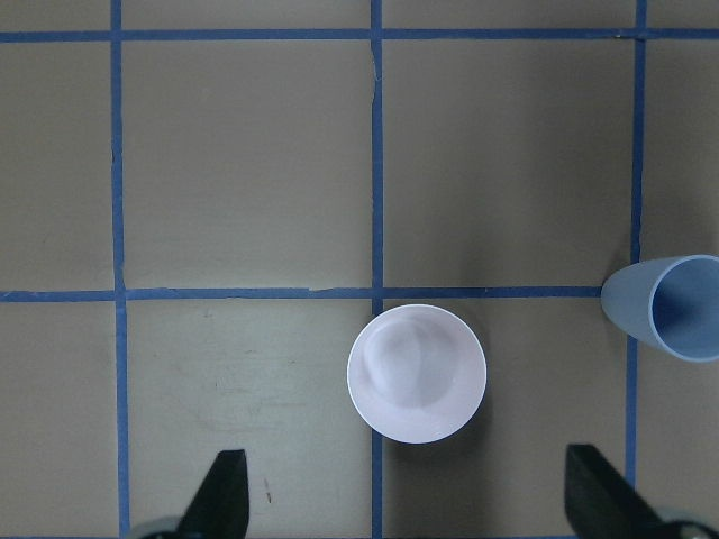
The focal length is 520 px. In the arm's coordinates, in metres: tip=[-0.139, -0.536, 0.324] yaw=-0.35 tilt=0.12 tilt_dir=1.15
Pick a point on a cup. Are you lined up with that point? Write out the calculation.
Cup: pixel (663, 300)
Where the gripper would land: (376, 337)
Gap right in the picture ≈ 0.260 m
Gap up in the picture ≈ 0.029 m
Picture right, in the arm's axes = (cos(yaw), sin(yaw)) = (cos(-0.35), sin(-0.35)) = (0.939, -0.343)
Picture up, in the arm's axes = (-sin(yaw), cos(yaw)) = (0.343, 0.939)
Move = gap right × picture right + gap up × picture up = 0.260 × (0.939, -0.343) + 0.029 × (0.343, 0.939) = (0.254, -0.062) m
Goal = tip + move = (-0.139, -0.536) + (0.254, -0.062) = (0.115, -0.598) m
Distance to move = √(0.254² + (-0.062)²) = 0.261 m
Lined up (within 0.02 m)? 0.261 ≥ 0.02, so no
